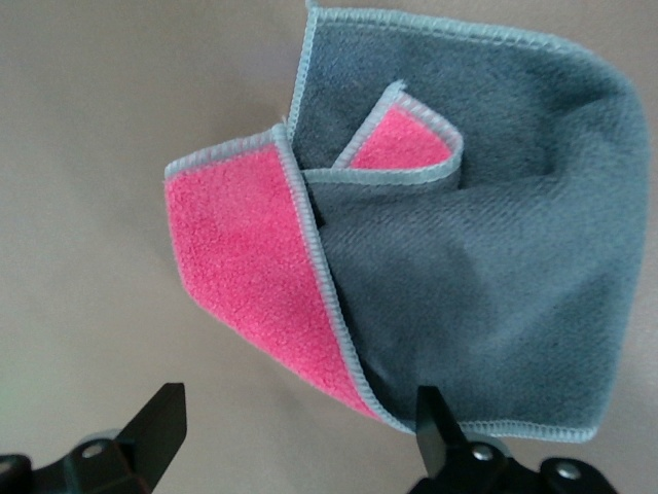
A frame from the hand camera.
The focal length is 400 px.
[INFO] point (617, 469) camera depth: 17 centimetres
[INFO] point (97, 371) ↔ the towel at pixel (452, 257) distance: 23 centimetres
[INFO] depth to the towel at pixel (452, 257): 14 centimetres
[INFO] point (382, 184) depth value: 15 centimetres
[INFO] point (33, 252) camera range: 24 centimetres
